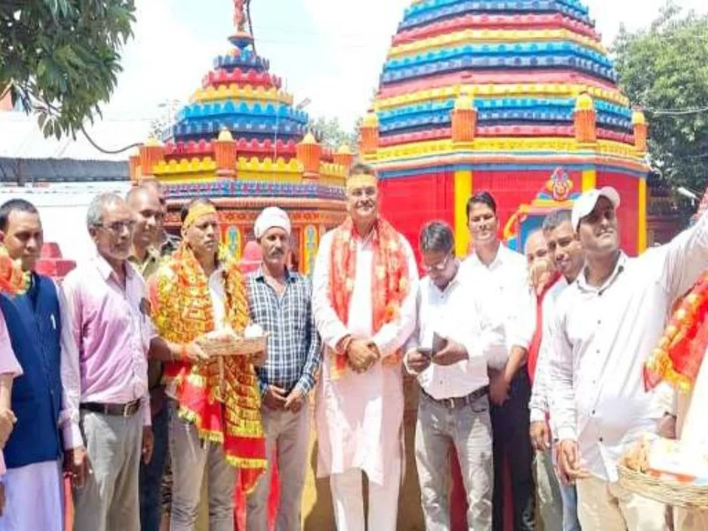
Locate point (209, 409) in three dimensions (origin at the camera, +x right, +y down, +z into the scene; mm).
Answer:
(-640, 637, 3772)

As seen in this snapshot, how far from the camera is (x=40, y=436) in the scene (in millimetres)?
3158

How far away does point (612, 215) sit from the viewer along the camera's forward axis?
3118mm

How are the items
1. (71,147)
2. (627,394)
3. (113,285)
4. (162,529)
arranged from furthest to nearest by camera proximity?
(71,147)
(162,529)
(113,285)
(627,394)

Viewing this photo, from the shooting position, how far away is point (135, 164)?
1443 cm

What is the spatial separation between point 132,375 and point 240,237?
933cm

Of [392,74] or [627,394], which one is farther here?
[392,74]

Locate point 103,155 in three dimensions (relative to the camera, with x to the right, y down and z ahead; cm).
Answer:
(-639, -279, 2178)

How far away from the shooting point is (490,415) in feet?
13.5

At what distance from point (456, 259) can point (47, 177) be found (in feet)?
60.9

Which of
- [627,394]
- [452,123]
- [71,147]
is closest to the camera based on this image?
[627,394]

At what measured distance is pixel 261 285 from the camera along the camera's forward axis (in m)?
4.10

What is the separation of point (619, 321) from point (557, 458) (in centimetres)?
61

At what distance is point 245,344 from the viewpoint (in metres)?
3.65

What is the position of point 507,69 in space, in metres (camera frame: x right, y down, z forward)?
(2.36, -3.01, 13.18)

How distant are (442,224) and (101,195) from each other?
1552 millimetres

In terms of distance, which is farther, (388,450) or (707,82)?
(707,82)

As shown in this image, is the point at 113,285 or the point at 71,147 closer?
the point at 113,285

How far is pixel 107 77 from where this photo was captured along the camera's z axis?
4677 mm

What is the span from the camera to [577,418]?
3.18 m

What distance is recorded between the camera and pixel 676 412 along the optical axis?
261 centimetres

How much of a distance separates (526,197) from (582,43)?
3.00 metres

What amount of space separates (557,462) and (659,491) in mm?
1134
